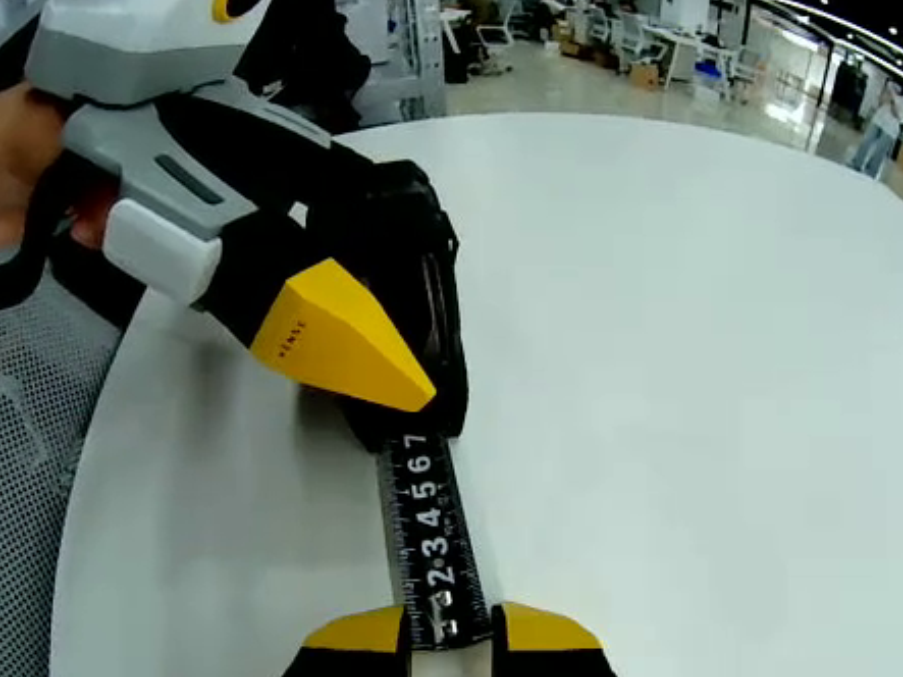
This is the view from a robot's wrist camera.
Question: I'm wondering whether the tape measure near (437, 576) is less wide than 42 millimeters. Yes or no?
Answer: Yes.

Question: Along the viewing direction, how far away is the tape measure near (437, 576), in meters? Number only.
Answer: 0.11

